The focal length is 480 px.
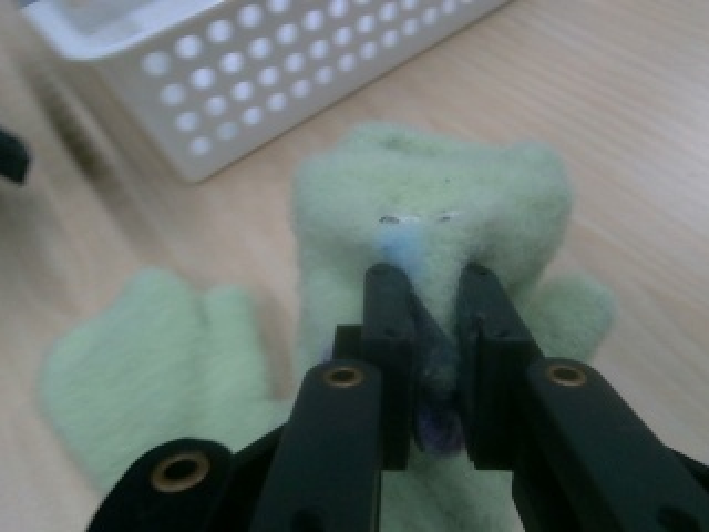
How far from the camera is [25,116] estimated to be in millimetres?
313

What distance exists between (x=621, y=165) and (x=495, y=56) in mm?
103

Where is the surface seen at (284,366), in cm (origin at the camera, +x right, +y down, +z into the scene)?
(-2.8, 4.1, 19.6)

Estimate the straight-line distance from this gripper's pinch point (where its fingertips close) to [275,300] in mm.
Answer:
112

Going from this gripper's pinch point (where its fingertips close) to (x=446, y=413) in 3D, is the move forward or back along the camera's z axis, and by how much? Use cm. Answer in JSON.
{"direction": "back", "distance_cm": 2.8}

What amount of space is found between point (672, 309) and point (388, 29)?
0.665 ft

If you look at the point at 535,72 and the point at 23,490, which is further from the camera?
the point at 535,72

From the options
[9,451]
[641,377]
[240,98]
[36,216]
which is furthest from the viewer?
[36,216]

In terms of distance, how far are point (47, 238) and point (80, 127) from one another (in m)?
0.083

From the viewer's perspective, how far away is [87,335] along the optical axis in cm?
21.5

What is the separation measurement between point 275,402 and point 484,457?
0.125m

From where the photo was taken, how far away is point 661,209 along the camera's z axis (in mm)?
206

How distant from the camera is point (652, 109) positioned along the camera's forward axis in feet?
0.781

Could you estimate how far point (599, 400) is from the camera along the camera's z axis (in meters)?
0.061

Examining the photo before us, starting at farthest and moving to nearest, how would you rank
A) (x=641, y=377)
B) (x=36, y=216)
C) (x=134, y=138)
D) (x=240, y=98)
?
(x=134, y=138), (x=36, y=216), (x=240, y=98), (x=641, y=377)

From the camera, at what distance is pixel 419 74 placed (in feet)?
0.915

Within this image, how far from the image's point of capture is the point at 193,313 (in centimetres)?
21.2

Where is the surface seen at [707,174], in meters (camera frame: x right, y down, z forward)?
(0.163, -0.042, 0.212)

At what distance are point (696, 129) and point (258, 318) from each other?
229mm

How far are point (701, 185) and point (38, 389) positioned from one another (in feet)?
0.993

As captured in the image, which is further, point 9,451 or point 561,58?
point 561,58

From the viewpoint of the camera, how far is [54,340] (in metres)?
0.219

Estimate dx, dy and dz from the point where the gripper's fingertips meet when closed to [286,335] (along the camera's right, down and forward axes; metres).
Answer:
(-0.043, 0.023, 0.091)

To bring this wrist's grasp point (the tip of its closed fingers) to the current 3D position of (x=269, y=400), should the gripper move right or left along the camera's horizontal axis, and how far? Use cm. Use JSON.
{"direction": "left", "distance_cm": 4.8}

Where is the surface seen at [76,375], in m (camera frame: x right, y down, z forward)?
(-0.115, 0.045, 0.205)

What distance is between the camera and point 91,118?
0.987 feet

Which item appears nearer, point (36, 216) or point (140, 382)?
point (140, 382)
